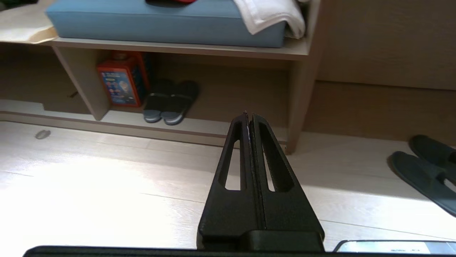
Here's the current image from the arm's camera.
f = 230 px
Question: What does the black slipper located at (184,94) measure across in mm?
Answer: roughly 104 mm

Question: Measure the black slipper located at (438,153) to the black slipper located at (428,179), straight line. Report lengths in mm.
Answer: roughly 138 mm

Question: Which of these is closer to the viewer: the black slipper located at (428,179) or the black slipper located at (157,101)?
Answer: the black slipper located at (428,179)

